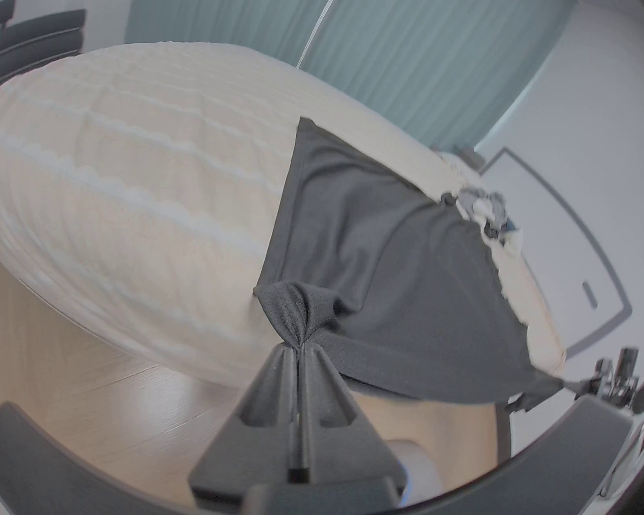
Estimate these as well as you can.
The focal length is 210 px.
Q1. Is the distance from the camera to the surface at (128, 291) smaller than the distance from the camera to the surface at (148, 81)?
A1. Yes.

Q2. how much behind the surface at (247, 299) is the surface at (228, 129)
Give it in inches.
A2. Roughly 2.9 inches.

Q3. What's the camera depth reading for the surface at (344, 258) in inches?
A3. Roughly 7.8 inches.

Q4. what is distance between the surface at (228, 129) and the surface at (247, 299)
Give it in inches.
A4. Roughly 8.4 inches.

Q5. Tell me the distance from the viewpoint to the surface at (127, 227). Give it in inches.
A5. Roughly 4.1 inches.

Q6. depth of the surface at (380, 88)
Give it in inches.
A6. Roughly 52.2 inches.

